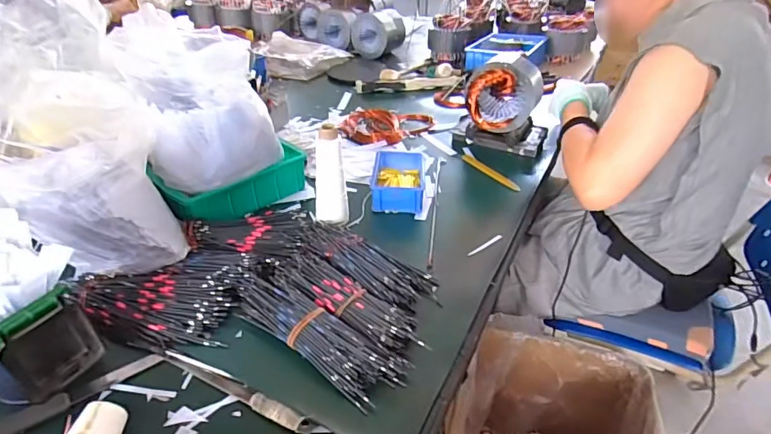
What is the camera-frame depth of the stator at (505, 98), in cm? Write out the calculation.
Opposite edges: (511, 52), (511, 153)
Real size across the view ≈ 22.4 cm
Size in the image = 153 - 52 = 101 px
Focal length ≈ 460 px
Depth = focal length × real size / size in the image = 460 × 22.4 / 101 = 102.0 cm
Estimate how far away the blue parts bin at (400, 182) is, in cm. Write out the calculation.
Opposite edges: (397, 151), (397, 213)
Real size across the view ≈ 12.0 cm
Size in the image = 213 - 151 = 62 px
Depth = focal length × real size / size in the image = 460 × 12.0 / 62 = 89.0 cm
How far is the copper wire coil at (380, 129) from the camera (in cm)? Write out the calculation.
Opposite edges: (339, 125), (432, 127)
Real size across the view ≈ 23.0 cm
Size in the image = √((432 - 339)² + (127 - 125)²) = 93 px
Depth = focal length × real size / size in the image = 460 × 23.0 / 93 = 113.8 cm
